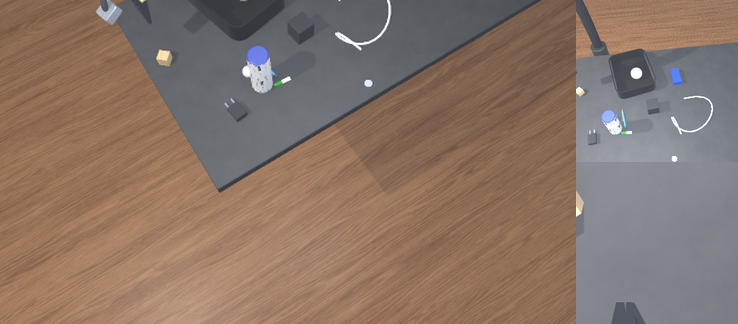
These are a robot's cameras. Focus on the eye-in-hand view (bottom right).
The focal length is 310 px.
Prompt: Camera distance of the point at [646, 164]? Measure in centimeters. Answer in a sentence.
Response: The distance from the camera to the point at [646, 164] is 19.8 cm.

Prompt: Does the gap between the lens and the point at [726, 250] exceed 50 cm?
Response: no

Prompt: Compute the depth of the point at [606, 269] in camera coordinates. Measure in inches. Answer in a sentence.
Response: In this image, the depth of the point at [606, 269] is roughly 8.7 in.

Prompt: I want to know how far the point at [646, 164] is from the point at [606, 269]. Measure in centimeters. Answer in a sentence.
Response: Between the point at [646, 164] and the point at [606, 269], the distance is 7.9 cm.

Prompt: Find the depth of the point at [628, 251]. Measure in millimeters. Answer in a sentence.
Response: The estimated depth of the point at [628, 251] from the camera is 219 mm.

